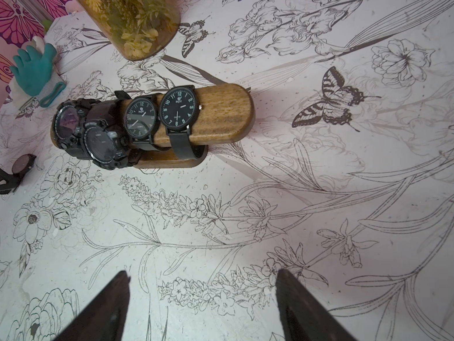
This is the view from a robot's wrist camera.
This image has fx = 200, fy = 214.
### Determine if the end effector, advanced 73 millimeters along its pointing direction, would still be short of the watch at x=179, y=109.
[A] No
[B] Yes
B

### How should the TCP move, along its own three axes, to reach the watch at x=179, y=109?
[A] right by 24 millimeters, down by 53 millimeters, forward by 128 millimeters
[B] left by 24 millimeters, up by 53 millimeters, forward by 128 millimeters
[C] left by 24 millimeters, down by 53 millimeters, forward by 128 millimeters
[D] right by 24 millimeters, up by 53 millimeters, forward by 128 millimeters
B

